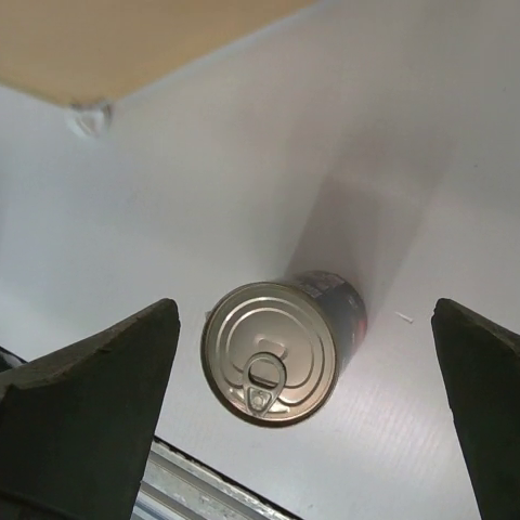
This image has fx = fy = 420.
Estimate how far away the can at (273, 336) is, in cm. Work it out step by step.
Real span ≈ 7.2 cm
Endpoints: (217, 304), (339, 375)
Span in the image = √((339 − 217)² + (375 − 304)²) = 141 px
Distance from the camera = focal length × real span ÷ span in the image = 420 × 7.2 ÷ 141 = 21.4 cm
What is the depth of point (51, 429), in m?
0.077
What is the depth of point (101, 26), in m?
0.259
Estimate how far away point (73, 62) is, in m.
0.283
